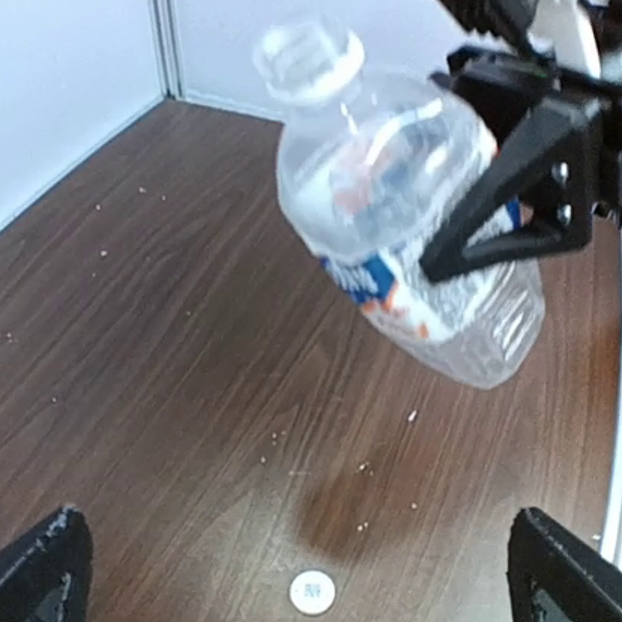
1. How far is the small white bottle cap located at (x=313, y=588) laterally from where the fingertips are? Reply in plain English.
Just about 1.1 cm right.
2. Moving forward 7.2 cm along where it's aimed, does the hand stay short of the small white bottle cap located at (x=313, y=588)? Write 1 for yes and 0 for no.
1
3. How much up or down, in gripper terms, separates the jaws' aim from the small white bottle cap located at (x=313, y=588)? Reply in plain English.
22.7 cm down relative to the gripper axis.
